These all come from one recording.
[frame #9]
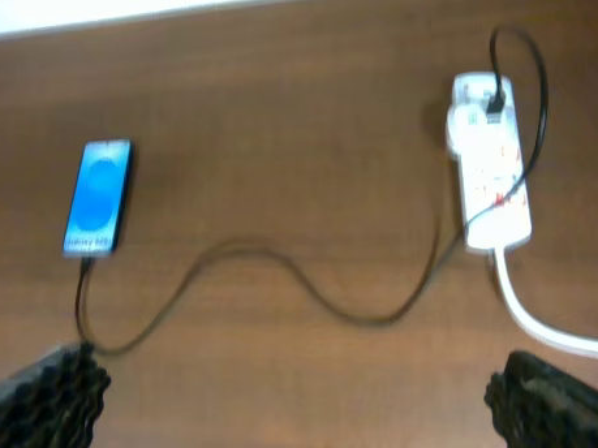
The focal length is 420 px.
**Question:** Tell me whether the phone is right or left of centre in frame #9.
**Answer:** Left.

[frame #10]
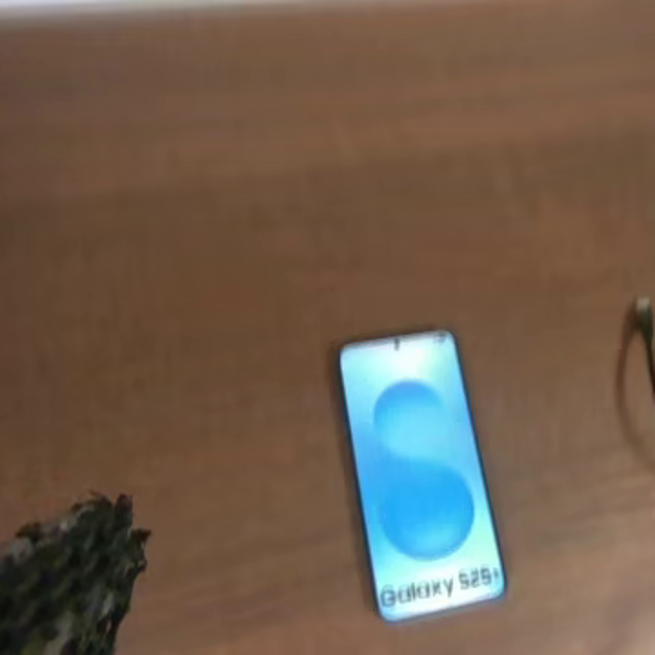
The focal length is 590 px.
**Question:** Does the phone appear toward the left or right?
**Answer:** Right.

